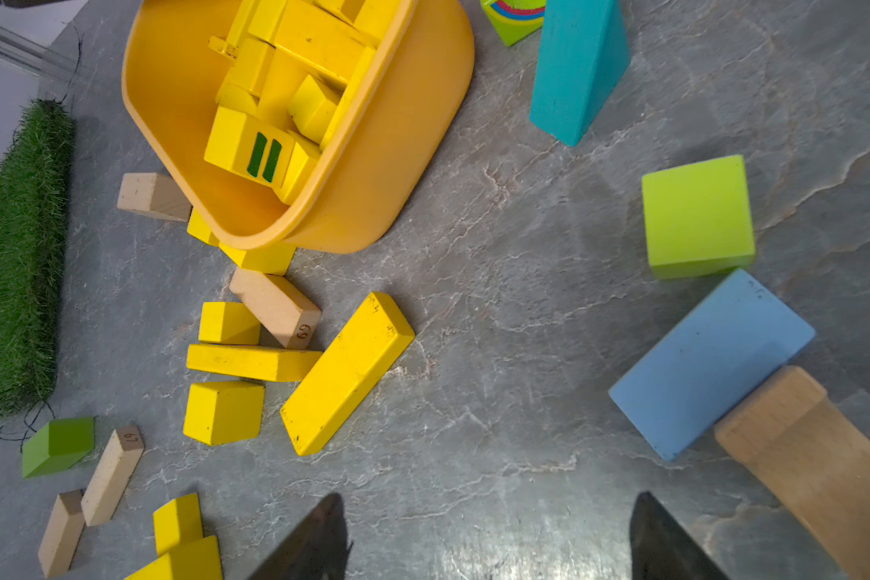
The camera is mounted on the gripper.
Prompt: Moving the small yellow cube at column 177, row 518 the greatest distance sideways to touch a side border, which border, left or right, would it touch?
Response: right

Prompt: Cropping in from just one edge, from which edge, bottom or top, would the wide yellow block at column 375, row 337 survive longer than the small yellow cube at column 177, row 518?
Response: bottom

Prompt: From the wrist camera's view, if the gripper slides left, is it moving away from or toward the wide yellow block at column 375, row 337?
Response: toward

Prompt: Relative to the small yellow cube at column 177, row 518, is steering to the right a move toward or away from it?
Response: away from

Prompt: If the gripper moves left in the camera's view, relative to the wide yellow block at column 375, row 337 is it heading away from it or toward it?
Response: toward it

